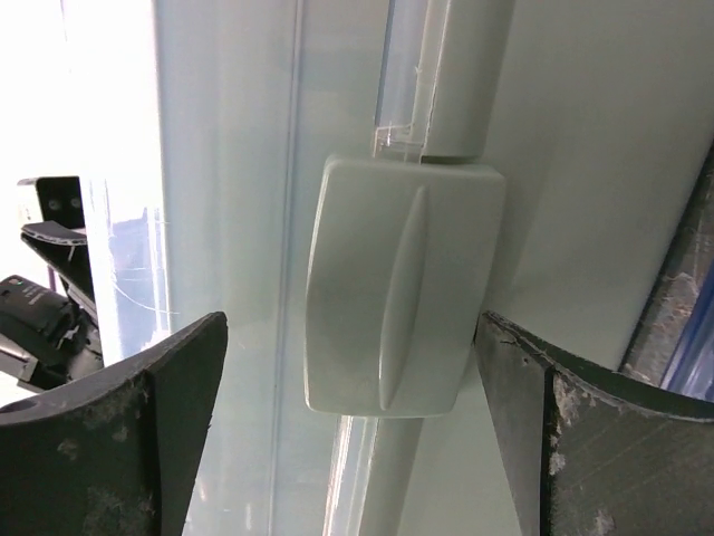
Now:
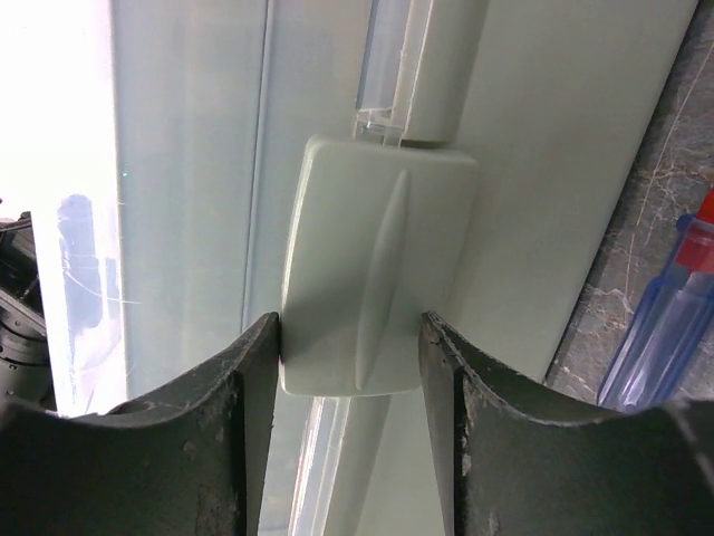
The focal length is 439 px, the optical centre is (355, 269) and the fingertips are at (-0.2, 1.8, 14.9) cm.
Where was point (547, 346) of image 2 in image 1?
[616, 345]
